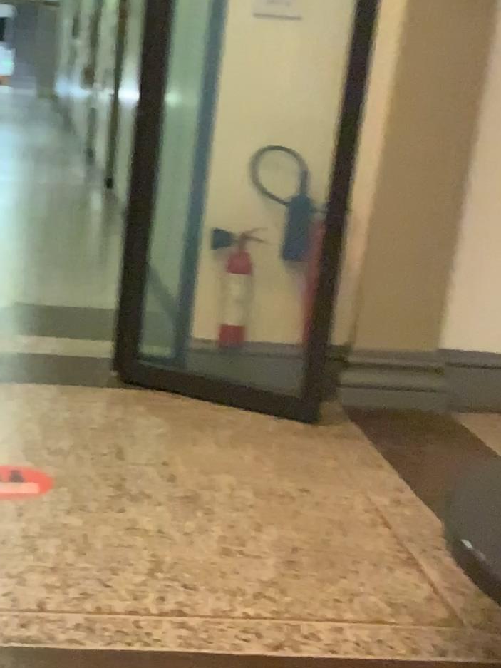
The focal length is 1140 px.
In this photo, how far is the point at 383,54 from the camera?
4.79 metres

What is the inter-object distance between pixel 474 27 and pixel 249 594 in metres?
2.80

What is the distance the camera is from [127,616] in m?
2.91

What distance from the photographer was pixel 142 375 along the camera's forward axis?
4.93 meters

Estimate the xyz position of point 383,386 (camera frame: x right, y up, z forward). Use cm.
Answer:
(57, -23, 499)

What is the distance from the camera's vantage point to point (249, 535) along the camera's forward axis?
11.5ft

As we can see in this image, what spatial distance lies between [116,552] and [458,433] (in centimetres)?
179

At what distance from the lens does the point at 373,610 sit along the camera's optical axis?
312cm

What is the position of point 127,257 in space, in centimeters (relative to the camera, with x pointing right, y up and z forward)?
(-53, 33, 490)

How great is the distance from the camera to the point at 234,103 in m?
4.83

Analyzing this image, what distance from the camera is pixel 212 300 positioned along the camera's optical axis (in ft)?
16.3

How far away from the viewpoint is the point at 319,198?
493 centimetres

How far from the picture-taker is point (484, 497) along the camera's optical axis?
281 centimetres

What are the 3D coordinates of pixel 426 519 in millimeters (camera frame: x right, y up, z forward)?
(572, -608, 3785)
